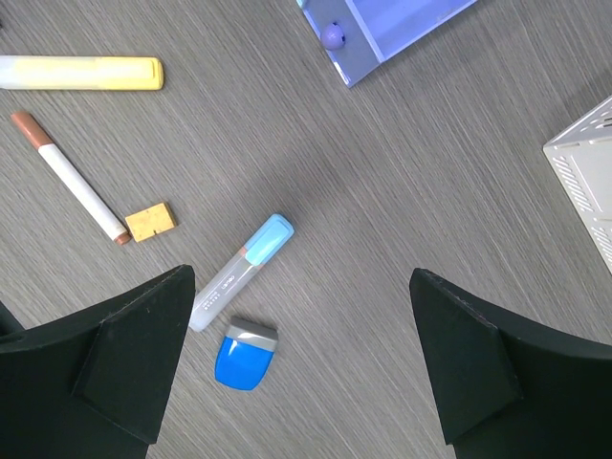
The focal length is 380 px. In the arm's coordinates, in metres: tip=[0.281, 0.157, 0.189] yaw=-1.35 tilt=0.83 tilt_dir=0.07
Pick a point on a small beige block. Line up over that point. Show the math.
Small beige block: at (154, 220)
Spot straight below the gripper: (273, 239)
Offset right in the picture ~ -0.093 m
Offset up in the picture ~ 0.015 m
Picture right, in the arm's axes = (cos(yaw), sin(yaw)) = (cos(-1.35), sin(-1.35)) = (0.219, -0.976)
Picture up, in the arm's axes = (-sin(yaw), cos(yaw)) = (0.976, 0.219)
Move = offset right * picture right + offset up * picture up = -0.093 * (0.219, -0.976) + 0.015 * (0.976, 0.219) = (-0.006, 0.094) m
New position = tip + move = (0.281, 0.157) + (-0.006, 0.094) = (0.275, 0.251) m
Length of the move = sqrt((-0.006)**2 + 0.094**2) = 0.094 m
Lined up to begin with (within 0.02 m)? 0.094 >= 0.02, so no
